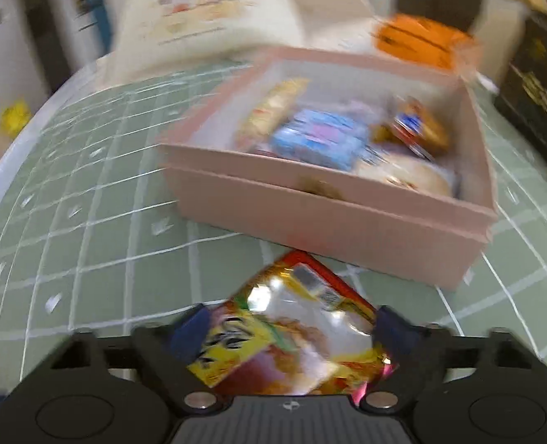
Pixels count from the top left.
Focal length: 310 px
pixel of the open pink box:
(328, 223)
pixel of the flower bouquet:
can't see any flower bouquet
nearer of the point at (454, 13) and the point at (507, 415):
the point at (507, 415)
